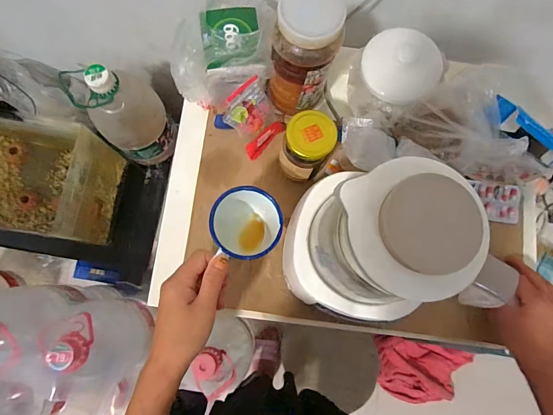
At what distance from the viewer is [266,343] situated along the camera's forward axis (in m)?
1.20

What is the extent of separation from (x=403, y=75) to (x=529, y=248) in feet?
1.02

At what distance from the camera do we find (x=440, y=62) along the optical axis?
430 mm

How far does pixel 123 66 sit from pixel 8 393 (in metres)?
0.80

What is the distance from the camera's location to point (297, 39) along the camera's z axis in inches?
14.21

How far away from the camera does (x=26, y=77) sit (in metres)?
0.87

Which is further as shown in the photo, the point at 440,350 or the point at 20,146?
the point at 440,350

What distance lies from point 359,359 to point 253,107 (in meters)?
0.85

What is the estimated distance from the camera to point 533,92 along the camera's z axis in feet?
1.66

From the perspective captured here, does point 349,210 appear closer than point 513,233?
Yes

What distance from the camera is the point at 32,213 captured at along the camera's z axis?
2.704ft

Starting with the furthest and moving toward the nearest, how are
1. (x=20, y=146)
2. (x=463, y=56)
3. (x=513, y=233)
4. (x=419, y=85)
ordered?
(x=20, y=146)
(x=463, y=56)
(x=513, y=233)
(x=419, y=85)

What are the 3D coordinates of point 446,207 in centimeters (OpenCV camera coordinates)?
(12.4, 0.1, 25.4)

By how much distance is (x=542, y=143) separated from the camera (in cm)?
39.9

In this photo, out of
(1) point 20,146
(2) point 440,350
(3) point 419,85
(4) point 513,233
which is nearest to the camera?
(3) point 419,85

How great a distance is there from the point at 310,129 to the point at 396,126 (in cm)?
12.3

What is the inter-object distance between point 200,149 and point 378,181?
0.30 metres

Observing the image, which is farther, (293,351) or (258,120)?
(293,351)

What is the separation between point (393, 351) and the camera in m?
1.21

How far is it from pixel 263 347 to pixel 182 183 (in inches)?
34.33

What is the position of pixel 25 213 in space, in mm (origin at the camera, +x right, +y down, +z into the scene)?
(-608, 16, 821)

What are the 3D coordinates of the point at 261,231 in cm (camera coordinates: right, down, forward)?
(-1.9, 3.1, 42.8)

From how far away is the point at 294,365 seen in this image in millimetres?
1040
